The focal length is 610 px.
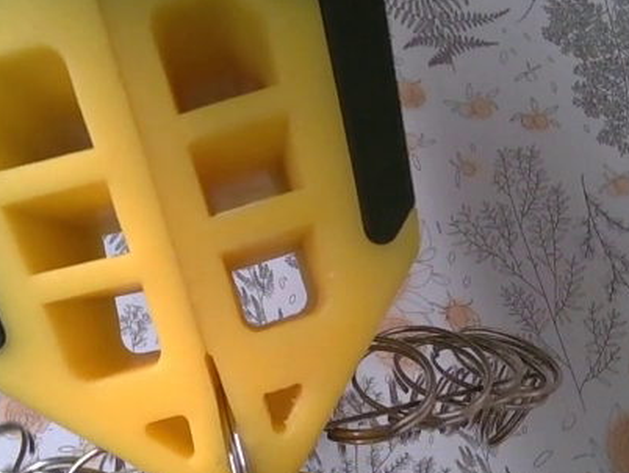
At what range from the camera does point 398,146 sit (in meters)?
0.062

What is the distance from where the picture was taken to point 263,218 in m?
0.061

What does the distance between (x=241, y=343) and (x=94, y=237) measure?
0.025 m

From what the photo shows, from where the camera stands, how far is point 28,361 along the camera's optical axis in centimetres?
6.0

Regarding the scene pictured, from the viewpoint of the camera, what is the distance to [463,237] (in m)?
0.361

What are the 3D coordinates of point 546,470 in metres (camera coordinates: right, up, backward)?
(0.120, -0.122, -0.323)

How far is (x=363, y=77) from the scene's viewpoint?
60 millimetres

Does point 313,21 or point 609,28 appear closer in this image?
point 313,21

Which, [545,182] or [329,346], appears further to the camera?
[545,182]

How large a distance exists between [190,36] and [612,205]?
0.372m

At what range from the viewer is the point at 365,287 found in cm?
6.5

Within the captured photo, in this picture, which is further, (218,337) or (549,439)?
(549,439)

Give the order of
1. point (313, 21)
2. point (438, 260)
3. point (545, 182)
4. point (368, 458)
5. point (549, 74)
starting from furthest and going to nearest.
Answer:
point (549, 74), point (545, 182), point (438, 260), point (368, 458), point (313, 21)

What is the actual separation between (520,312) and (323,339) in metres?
0.307

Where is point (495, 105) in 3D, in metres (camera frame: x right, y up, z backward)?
(0.110, 0.080, -0.393)

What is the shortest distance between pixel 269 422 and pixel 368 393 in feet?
0.861

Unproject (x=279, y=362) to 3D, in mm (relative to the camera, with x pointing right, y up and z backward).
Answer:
(-4, -14, -66)

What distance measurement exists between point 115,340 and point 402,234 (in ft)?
0.123

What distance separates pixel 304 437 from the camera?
6.9cm

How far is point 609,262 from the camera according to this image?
1.209 ft

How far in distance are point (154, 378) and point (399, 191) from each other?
0.032m

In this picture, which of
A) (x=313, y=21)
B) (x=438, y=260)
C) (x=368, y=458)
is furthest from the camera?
(x=438, y=260)

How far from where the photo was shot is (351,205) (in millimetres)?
63
